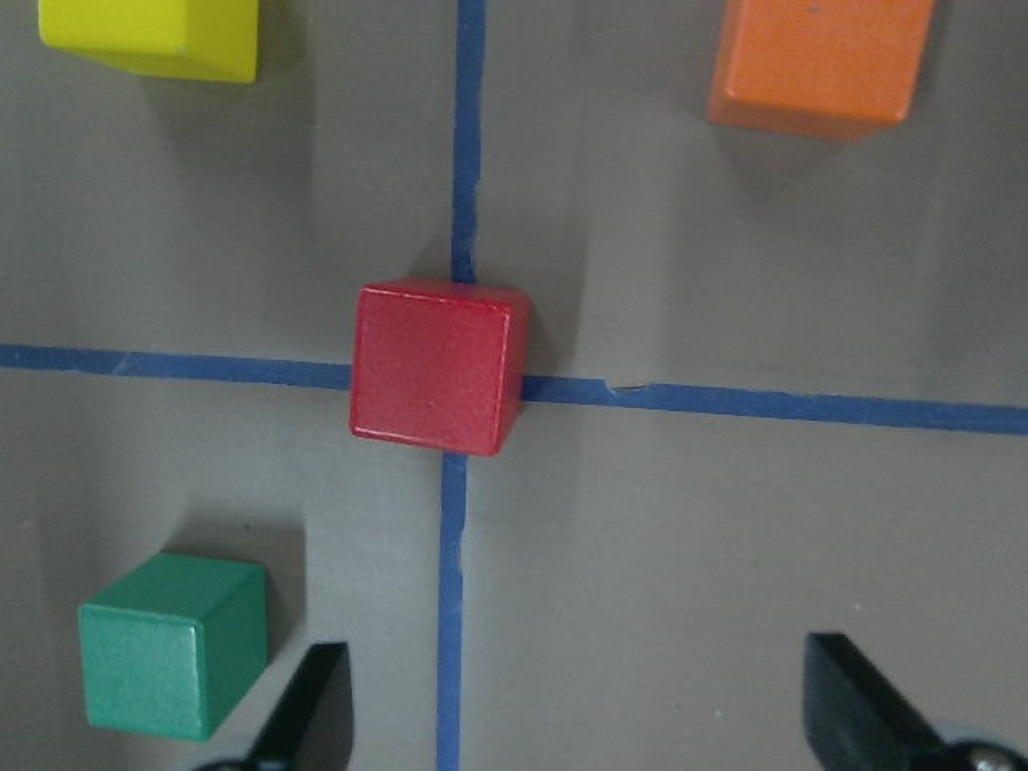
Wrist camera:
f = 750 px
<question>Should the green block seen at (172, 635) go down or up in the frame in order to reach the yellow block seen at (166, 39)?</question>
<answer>up</answer>
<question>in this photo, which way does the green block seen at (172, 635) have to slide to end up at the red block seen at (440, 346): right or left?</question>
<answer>right</answer>
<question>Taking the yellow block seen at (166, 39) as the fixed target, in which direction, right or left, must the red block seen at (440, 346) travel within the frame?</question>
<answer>left</answer>
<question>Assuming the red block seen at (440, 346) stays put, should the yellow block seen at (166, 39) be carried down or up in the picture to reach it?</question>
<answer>down</answer>
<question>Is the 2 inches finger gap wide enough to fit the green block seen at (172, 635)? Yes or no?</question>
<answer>no</answer>
